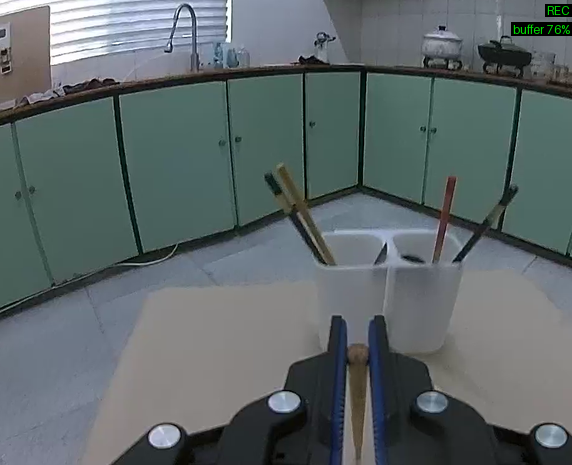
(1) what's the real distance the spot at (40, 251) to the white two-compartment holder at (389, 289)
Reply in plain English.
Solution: It's about 1.48 m.
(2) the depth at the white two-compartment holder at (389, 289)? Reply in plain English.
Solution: Approximately 0.36 m.
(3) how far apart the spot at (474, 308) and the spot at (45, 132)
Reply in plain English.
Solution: Somewhere around 1.48 m.
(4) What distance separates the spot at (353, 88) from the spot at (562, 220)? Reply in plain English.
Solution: It comes to 1.33 m.
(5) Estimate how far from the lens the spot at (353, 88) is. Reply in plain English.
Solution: Maybe 2.06 m.
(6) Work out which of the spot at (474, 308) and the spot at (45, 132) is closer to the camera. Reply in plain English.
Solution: It's the spot at (474, 308).
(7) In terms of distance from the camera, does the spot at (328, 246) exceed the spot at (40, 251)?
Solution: No.
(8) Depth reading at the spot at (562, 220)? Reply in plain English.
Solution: The spot at (562, 220) sits about 1.35 m away.
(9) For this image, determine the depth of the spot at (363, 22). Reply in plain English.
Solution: 2.59 m.
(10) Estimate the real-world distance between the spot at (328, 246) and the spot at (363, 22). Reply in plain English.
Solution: Approximately 2.77 m.
